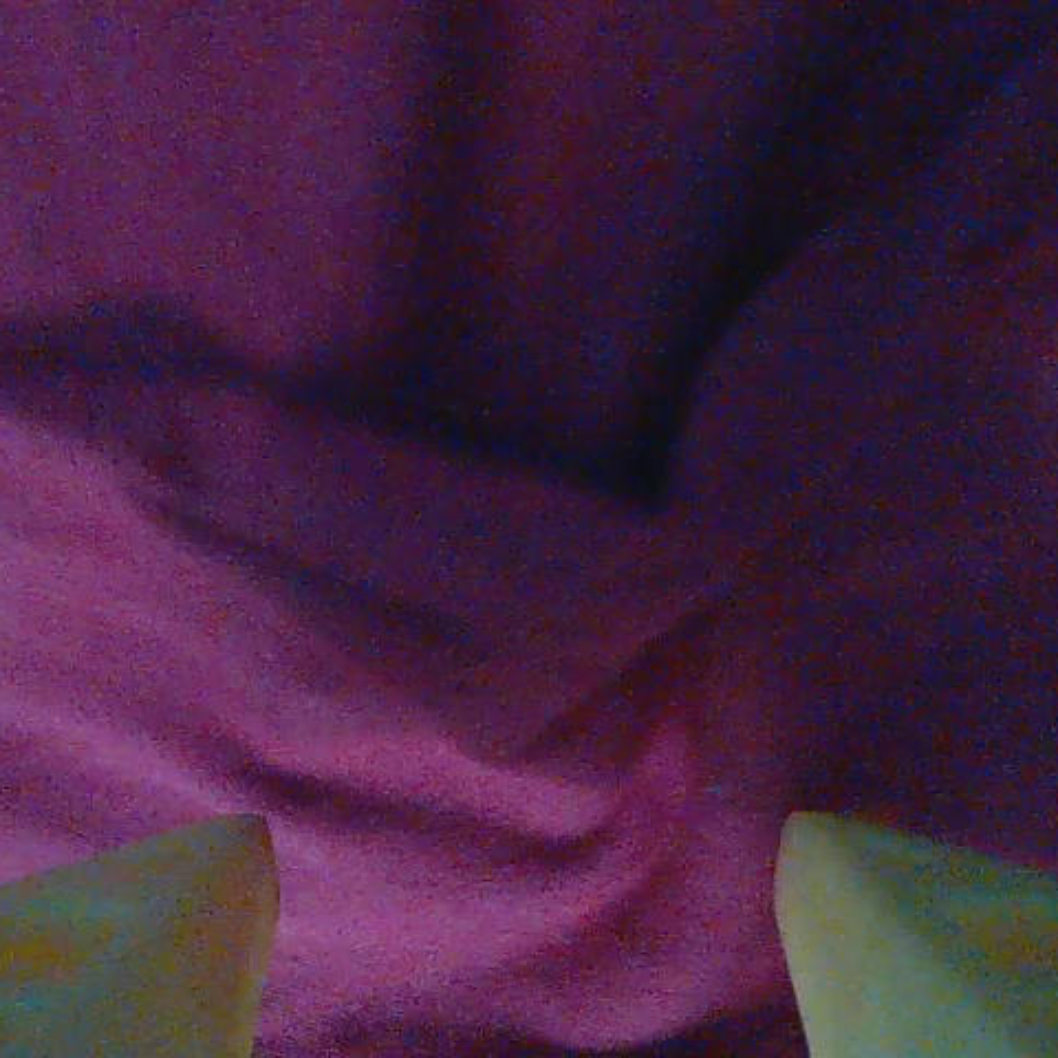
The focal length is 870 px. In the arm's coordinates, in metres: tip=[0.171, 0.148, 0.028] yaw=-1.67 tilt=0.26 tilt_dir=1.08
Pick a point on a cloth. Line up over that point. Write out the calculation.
Cloth: pixel (532, 450)
Spot straight below the gripper: (553, 776)
Error right in the picture ≈ -0.003 m
Error up in the picture ≈ 0.040 m
Picture right, in the arm's axes = (cos(yaw), sin(yaw)) = (cos(-1.67), sin(-1.67)) = (-0.099, -0.995)
Picture up, in the arm's axes = (-sin(yaw), cos(yaw)) = (0.995, -0.099)
Move = error right * picture right + error up * picture up = -0.003 * (-0.099, -0.995) + 0.040 * (0.995, -0.099) = (0.040, -0.001) m
New position = tip + move = (0.171, 0.148) + (0.040, -0.001) = (0.211, 0.147) m
Distance to move = sqrt(0.040^2 + (-0.001)^2) = 0.040 m
Lined up to begin with (within 0.02 m)? 0.040 >= 0.02, so no
